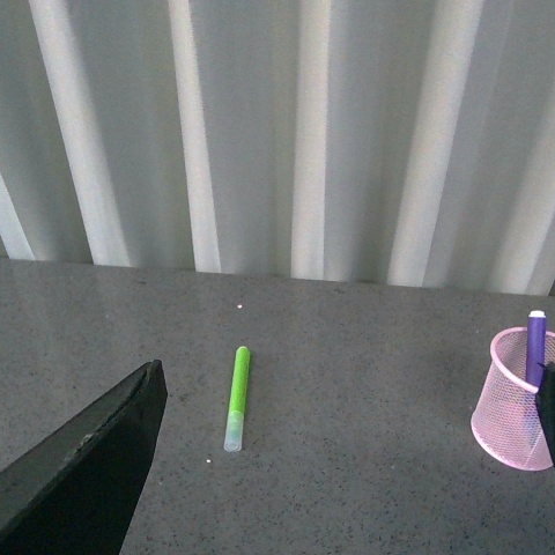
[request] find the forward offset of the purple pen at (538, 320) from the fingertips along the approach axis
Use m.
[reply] 0.260 meters
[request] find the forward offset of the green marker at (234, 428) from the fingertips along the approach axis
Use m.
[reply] 0.225 meters
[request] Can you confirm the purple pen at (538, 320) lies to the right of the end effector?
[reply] yes
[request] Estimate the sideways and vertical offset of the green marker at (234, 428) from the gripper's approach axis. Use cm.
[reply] left by 7.4 centimeters / down by 25.8 centimeters
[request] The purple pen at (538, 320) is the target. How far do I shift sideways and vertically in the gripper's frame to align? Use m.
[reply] right by 0.199 meters / down by 0.163 meters
